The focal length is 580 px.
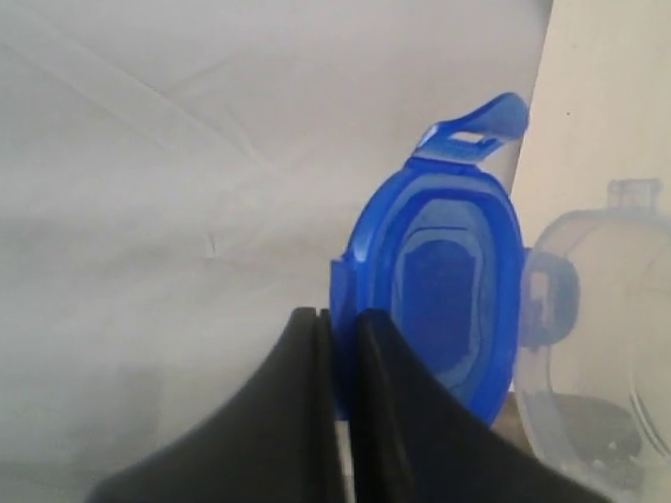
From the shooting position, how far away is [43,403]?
50.4cm

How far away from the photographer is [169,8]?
1.438ft

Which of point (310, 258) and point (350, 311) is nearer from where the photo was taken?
point (350, 311)

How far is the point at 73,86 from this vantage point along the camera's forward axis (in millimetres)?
444

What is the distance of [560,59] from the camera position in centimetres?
47.3

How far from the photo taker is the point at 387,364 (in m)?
0.092

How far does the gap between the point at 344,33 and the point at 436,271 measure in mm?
362

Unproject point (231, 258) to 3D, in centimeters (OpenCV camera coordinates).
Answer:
(-8.9, 0.6, 49.9)

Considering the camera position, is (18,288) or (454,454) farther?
(18,288)

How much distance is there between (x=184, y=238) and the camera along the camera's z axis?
0.488m

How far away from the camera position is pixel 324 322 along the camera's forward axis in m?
0.108

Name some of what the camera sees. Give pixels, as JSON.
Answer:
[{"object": "blue lid", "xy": [440, 286]}]

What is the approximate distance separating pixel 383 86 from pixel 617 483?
33.1 centimetres

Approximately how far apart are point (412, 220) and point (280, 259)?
0.371 meters

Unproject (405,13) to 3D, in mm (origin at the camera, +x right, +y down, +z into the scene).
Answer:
(57, -194, 466)

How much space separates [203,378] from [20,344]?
0.489 feet

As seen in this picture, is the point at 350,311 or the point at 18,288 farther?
the point at 18,288

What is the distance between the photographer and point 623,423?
37.6 cm
